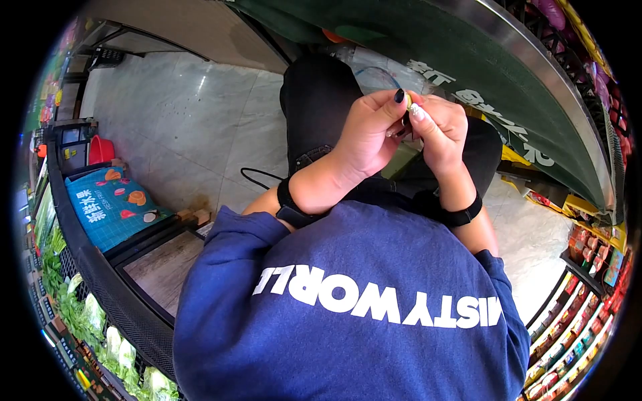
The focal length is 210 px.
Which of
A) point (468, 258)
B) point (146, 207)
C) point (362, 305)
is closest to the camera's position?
point (362, 305)

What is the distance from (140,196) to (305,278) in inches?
56.33

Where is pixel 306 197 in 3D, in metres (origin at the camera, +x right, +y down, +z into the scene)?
(-0.025, -0.003, 0.242)

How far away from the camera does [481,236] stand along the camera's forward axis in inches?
8.96

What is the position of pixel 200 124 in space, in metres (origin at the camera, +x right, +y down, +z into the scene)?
(-0.785, -0.466, 1.032)

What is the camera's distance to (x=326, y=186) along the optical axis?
0.235 metres

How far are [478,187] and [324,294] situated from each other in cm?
39.6

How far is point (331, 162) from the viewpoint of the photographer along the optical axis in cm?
22.3

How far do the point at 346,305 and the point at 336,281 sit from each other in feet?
0.075

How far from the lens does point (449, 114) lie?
153 mm

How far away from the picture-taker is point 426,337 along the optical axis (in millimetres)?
131

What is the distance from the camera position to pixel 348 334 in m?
0.135

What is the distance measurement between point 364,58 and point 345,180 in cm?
56.7

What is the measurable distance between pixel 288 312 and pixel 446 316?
14.1 centimetres

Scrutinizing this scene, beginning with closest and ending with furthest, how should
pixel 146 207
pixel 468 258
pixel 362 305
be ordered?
pixel 362 305
pixel 468 258
pixel 146 207

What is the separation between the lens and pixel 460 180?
20.3 centimetres

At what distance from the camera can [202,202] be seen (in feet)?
3.865

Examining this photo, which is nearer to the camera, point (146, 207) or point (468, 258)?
point (468, 258)

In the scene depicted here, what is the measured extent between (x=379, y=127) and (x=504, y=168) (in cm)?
116.7

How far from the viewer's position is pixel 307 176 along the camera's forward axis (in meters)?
0.236

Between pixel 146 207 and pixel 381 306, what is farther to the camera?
pixel 146 207

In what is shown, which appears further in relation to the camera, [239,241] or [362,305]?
[239,241]

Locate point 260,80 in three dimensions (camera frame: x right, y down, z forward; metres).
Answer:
(-0.359, -0.643, 0.927)
